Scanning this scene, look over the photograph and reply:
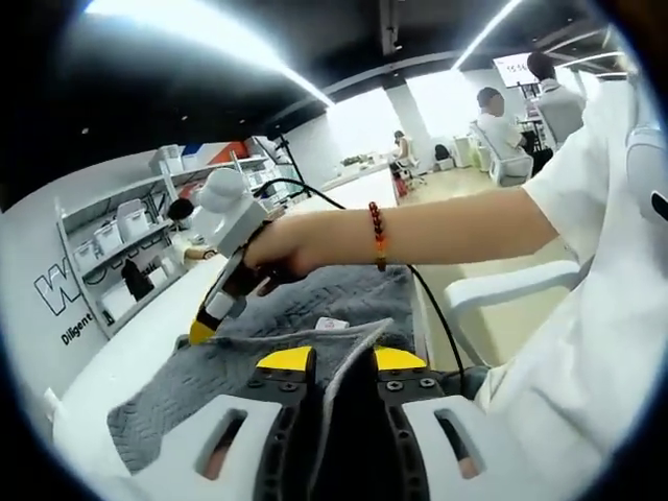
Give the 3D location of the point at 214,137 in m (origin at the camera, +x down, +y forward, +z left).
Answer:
(-2.187, 3.397, 2.396)

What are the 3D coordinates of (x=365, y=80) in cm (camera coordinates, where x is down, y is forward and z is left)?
(-404.7, 412.5, -67.3)

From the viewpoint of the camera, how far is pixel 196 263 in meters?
1.34

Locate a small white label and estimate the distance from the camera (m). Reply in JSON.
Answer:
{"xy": [331, 326], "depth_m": 0.185}

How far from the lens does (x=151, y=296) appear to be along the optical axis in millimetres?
1543

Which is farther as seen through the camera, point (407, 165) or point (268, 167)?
point (268, 167)

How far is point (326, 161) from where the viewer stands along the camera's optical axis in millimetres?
5668

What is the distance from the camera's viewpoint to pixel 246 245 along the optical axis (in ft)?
0.67

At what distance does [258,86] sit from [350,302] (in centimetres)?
391.7

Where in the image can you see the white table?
(137,349)

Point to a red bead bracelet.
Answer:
(379, 236)

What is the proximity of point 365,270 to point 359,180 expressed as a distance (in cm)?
149.6

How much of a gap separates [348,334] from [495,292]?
26.2 centimetres

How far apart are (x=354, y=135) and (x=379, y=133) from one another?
2.189ft

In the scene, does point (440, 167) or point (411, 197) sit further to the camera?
point (440, 167)

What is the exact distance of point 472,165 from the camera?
13.171 feet

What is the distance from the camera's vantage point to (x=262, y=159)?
418.1 cm

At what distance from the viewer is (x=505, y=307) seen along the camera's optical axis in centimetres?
98.2

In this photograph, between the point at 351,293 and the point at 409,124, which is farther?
the point at 409,124

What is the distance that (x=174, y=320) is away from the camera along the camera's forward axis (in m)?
0.40
